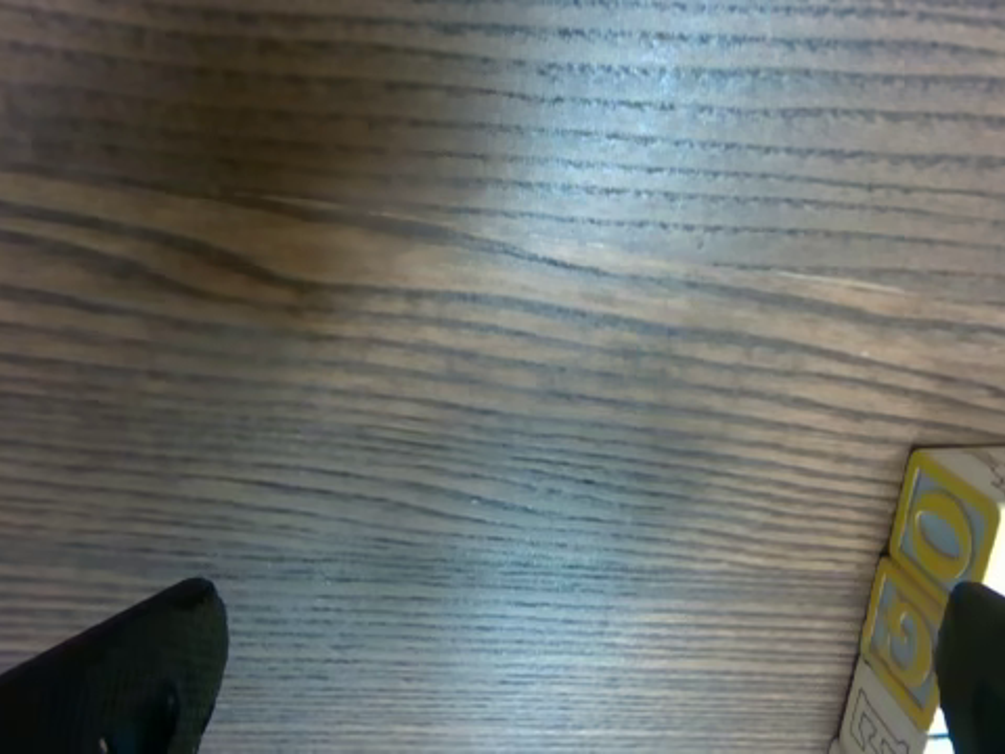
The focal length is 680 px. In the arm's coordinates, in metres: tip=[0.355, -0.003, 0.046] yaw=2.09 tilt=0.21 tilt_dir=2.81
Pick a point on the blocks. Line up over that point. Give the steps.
Blocks: at (972, 549)
Going straight down, the gripper lands at: (529, 457)
Error right in the picture: about 0.090 m
Error up in the picture: about -0.016 m
Picture right, in the arm's axes = (cos(yaw), sin(yaw)) = (cos(2.09), sin(2.09)) = (-0.496, 0.868)
Picture up, in the arm's axes = (-sin(yaw), cos(yaw)) = (-0.868, -0.496)
Move = error right * picture right + error up * picture up = 0.090 * (-0.496, 0.868) + (-0.016) * (-0.868, -0.496) = (-0.031, 0.086) m
New position = tip + move = (0.355, -0.003) + (-0.031, 0.086) = (0.324, 0.083) m
Length of the move = sqrt((-0.031)^2 + 0.086^2) = 0.091 m
Lined up before moving (within 0.02 m)? 0.091 >= 0.02, so no
